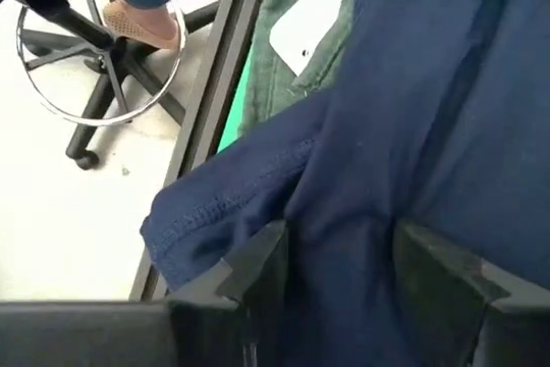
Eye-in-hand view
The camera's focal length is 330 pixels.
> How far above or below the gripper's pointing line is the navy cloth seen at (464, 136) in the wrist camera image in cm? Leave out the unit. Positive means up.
+3.6
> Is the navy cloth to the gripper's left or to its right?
right
